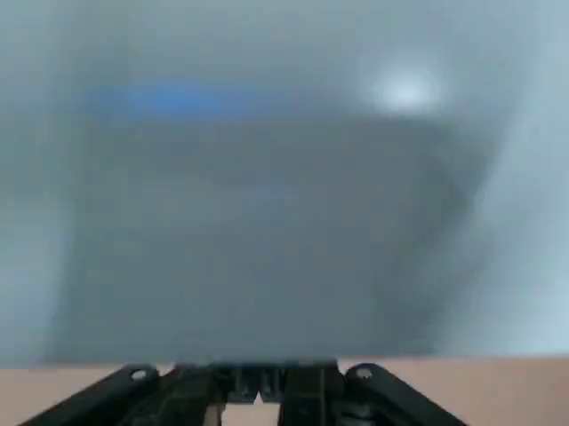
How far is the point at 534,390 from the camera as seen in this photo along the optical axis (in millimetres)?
425

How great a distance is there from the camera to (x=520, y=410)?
0.429 metres

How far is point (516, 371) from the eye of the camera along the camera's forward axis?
0.420 m

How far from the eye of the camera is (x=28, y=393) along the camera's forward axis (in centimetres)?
44.9

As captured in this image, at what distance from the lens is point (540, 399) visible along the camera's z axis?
0.427 metres

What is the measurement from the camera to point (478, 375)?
0.423 meters

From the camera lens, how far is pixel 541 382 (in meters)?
0.423

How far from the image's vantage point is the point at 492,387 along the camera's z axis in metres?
0.426
